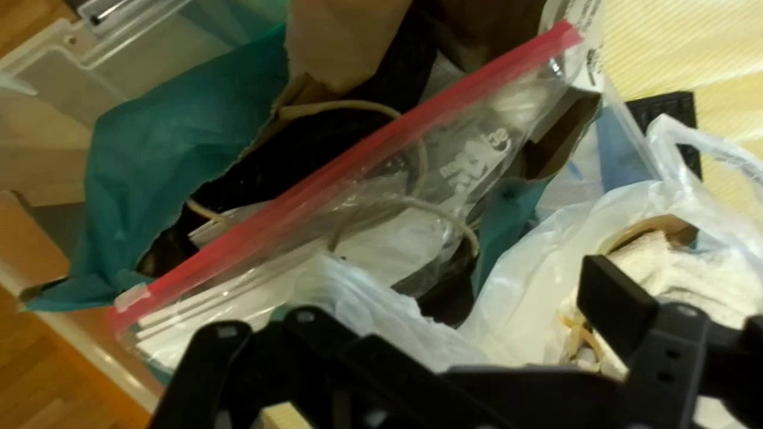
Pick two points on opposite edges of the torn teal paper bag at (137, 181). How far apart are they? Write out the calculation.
Actual size ≈ 20.7 cm
Edge pixels: (42, 310), (234, 51)
Size in pixels = √((234 - 42)² + (310 - 51)²) = 322 px
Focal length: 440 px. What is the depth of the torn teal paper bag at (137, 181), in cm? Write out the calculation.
Depth = focal length × actual size / size in pixels = 440 × 20.7 / 322 = 28.3 cm
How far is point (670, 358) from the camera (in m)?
0.090
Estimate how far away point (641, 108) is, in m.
0.545
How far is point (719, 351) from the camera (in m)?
0.111
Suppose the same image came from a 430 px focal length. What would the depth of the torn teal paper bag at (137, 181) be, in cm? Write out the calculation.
Depth = focal length × actual size / size in pixels = 430 × 20.7 / 322 = 27.6 cm
